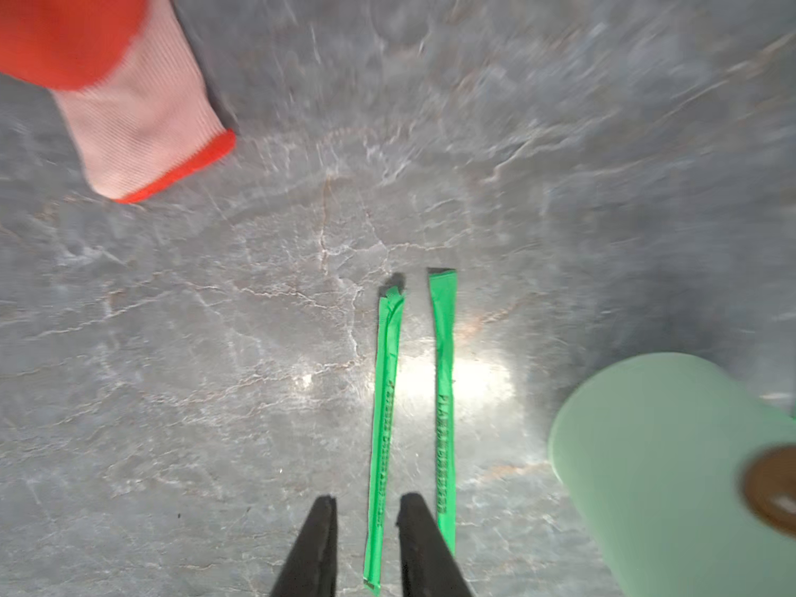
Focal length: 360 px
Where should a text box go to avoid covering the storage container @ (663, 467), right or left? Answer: left
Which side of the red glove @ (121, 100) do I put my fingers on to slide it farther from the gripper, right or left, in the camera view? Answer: right
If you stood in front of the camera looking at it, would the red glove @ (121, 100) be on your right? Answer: yes
